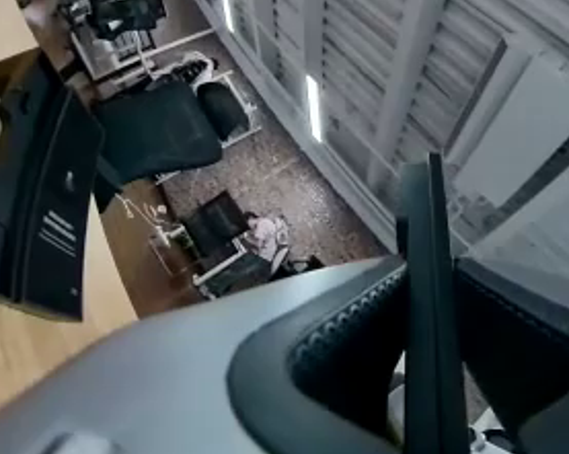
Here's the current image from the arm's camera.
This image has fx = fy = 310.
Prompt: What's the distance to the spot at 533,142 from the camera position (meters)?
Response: 1.48m.

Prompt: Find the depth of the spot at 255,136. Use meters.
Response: 5.02m.

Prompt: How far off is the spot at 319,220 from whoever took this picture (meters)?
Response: 4.56m.

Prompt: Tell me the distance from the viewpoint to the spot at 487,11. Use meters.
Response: 1.41m.

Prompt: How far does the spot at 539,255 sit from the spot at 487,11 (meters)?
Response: 2.39m.

